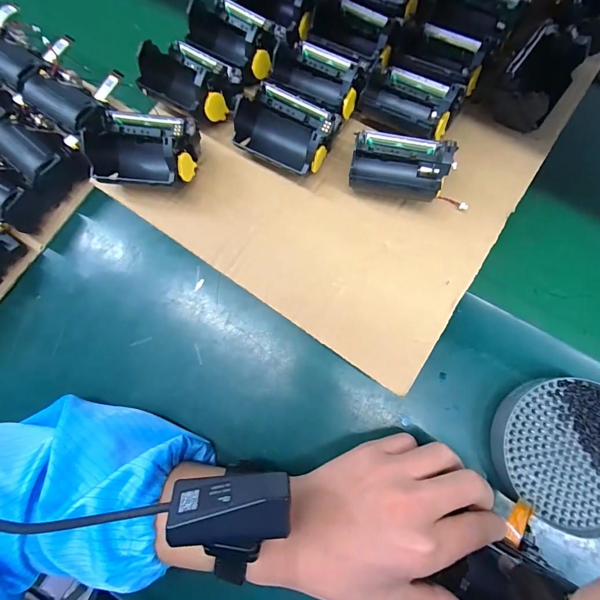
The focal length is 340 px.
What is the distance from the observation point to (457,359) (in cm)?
29.1

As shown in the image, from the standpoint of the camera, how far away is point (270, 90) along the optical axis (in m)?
0.257

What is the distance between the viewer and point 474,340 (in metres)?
0.294

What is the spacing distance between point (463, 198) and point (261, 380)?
8.89 inches

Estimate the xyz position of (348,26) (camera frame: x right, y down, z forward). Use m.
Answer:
(0.043, -0.241, 0.298)

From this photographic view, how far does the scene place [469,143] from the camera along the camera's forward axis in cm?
28.6

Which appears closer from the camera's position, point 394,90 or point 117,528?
point 117,528

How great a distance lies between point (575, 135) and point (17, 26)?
611 millimetres

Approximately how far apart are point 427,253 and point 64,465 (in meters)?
0.294

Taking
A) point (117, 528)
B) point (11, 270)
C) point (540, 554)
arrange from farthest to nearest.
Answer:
point (11, 270)
point (540, 554)
point (117, 528)

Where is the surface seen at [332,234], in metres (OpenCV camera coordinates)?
(0.025, -0.050, 0.262)

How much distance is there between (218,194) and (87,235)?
147 millimetres

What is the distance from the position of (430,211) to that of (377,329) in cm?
10.6

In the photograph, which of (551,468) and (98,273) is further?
(98,273)

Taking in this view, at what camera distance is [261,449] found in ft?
0.930

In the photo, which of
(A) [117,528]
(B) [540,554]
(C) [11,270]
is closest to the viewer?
(A) [117,528]

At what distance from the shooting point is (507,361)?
29.0 cm

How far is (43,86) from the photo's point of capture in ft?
0.969

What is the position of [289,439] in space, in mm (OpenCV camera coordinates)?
(-9, 118, 284)

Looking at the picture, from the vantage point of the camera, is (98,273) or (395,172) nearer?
(395,172)

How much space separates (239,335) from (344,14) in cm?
29.5

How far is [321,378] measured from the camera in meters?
0.295

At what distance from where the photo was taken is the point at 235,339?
0.983ft
